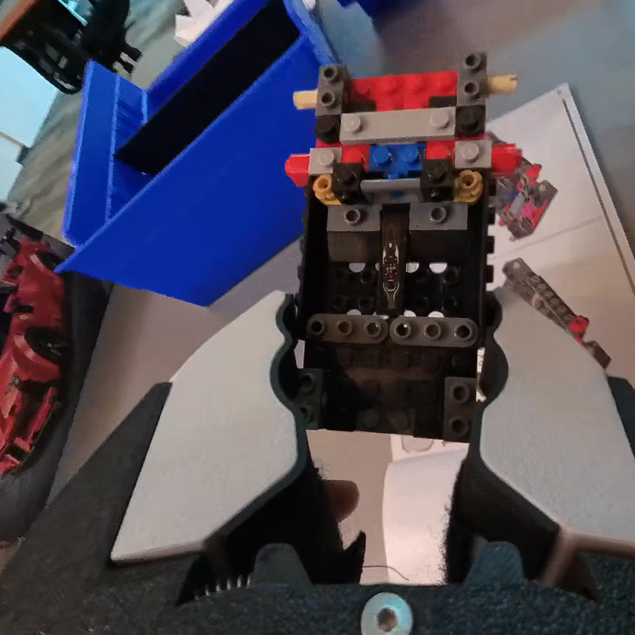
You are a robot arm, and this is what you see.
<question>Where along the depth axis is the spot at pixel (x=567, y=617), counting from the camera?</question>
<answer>0.045 metres</answer>
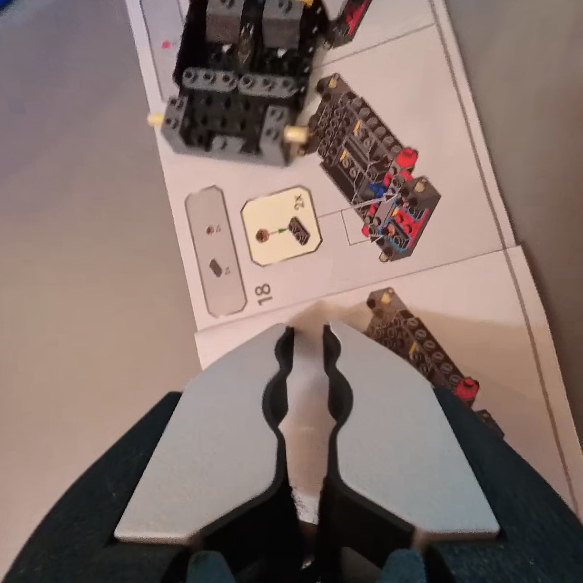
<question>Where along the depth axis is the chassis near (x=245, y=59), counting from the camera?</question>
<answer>0.171 metres</answer>
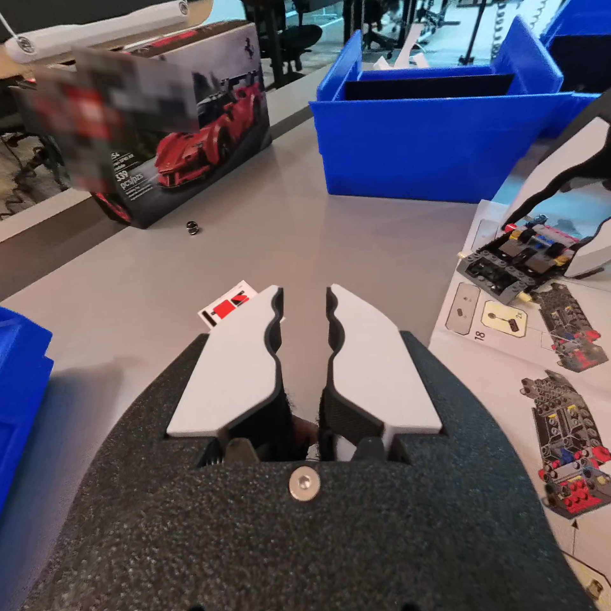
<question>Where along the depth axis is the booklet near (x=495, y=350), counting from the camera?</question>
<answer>0.186 metres</answer>
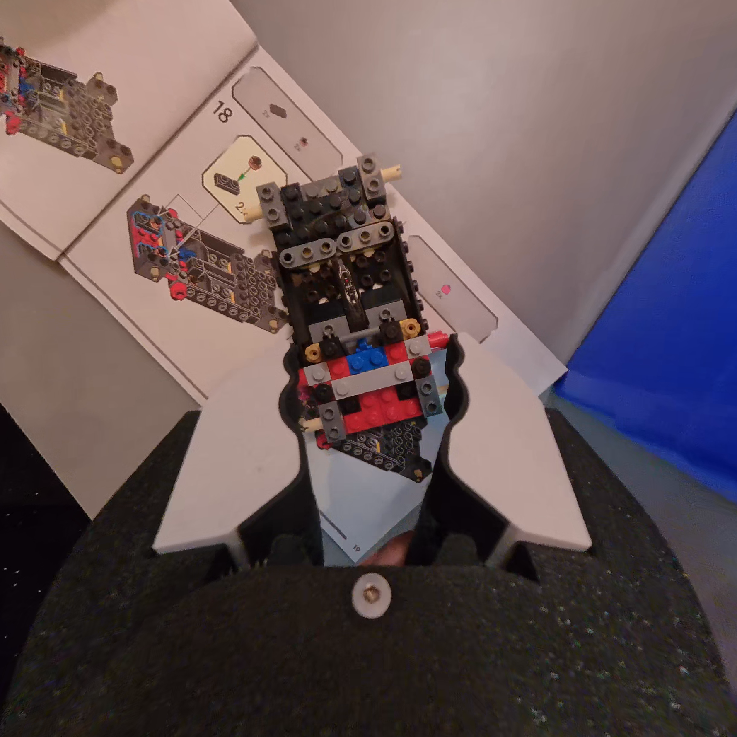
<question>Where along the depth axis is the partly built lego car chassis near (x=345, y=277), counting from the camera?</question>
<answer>0.136 metres</answer>
